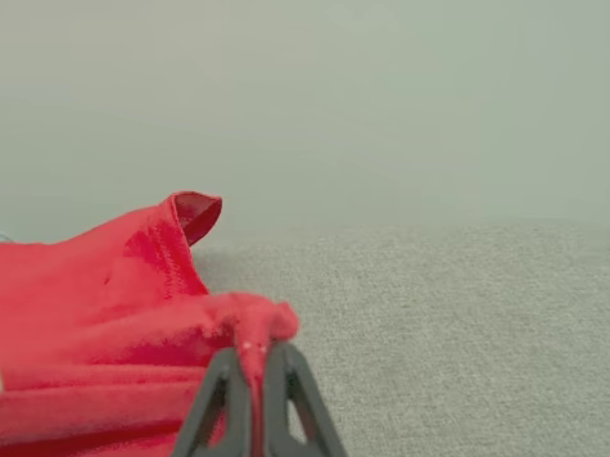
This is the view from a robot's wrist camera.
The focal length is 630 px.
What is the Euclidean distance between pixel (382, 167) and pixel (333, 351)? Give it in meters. 0.452 meters
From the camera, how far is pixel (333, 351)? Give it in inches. 10.9 inches
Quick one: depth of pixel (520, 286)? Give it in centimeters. 33.6 centimeters
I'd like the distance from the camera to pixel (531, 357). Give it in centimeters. 27.9 centimeters
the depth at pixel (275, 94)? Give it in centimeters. 64.8 centimeters
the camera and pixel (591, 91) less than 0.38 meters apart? no
